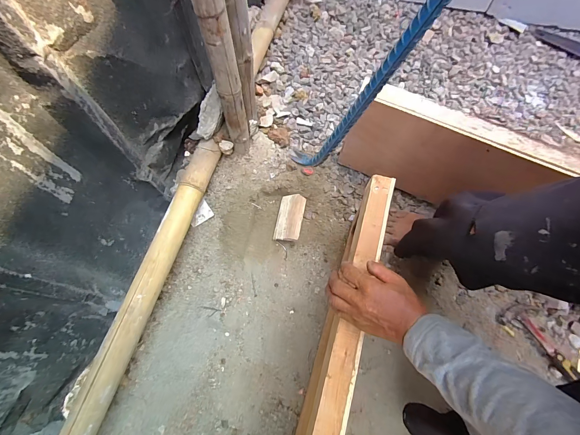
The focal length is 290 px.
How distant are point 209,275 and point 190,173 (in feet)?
0.842

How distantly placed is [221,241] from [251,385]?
345 millimetres

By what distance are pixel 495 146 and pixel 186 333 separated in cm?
77.3

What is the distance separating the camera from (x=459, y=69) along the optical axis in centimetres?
99.1

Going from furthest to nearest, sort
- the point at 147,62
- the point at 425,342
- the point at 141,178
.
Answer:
the point at 141,178, the point at 147,62, the point at 425,342

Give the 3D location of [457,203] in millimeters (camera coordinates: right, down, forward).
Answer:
(244, -21, 428)

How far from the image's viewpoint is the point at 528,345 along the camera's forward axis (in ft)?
2.372

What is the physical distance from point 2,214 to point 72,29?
0.266 m

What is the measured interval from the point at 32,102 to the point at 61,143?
7.4 cm

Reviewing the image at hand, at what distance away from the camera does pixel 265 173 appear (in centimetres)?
80.0

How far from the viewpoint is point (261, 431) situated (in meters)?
0.641

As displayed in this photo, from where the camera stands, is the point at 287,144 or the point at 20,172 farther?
the point at 287,144

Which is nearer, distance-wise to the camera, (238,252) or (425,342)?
(425,342)

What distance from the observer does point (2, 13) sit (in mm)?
301

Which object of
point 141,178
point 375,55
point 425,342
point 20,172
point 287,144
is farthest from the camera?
point 375,55

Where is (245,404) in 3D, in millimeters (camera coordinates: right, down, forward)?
(-101, 420, 660)

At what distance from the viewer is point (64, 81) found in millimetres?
387

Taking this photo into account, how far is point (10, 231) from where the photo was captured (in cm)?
39.9

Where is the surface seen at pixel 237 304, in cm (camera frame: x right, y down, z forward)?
(-13.0, 21.7, 72.8)

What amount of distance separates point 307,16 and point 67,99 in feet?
3.185

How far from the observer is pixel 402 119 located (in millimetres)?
598

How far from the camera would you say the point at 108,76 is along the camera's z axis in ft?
1.567
